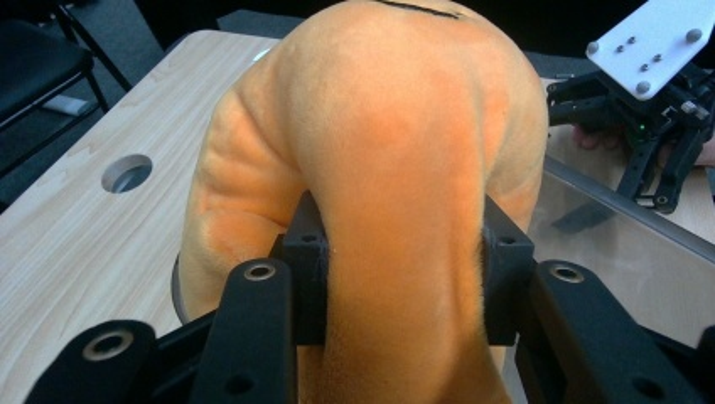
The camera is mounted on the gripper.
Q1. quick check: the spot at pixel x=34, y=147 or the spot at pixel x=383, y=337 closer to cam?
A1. the spot at pixel x=383, y=337

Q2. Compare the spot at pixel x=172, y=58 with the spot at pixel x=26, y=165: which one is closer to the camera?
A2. the spot at pixel x=172, y=58

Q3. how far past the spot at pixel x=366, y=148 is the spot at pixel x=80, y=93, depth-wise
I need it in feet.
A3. around 4.4ft

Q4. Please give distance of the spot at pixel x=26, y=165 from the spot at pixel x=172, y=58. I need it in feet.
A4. around 4.0ft

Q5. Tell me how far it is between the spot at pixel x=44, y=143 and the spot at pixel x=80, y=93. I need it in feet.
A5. around 1.0ft

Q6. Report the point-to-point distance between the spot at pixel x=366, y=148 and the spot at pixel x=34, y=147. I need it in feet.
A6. around 5.2ft

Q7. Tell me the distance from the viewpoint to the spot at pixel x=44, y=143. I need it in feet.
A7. around 4.1ft

